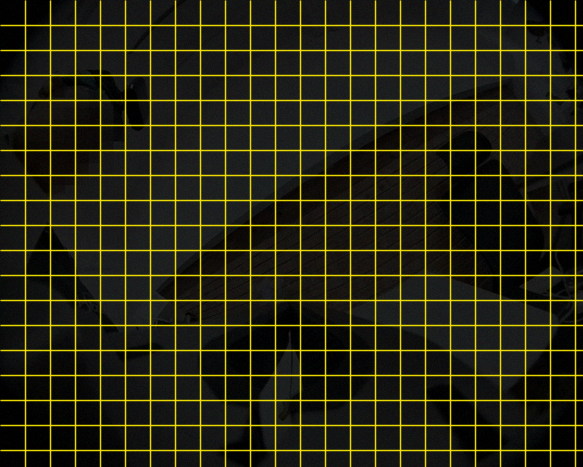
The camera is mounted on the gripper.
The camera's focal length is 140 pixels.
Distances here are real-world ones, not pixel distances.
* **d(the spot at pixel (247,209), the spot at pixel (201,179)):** 19.4in
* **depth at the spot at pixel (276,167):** 26.0in
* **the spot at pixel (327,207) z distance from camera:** 27.5in
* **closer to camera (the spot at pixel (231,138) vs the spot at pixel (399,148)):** the spot at pixel (399,148)
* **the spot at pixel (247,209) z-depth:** 27.6in
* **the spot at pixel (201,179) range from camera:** 33.8in
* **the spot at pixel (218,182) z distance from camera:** 31.2in
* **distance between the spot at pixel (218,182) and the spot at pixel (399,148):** 40.8in
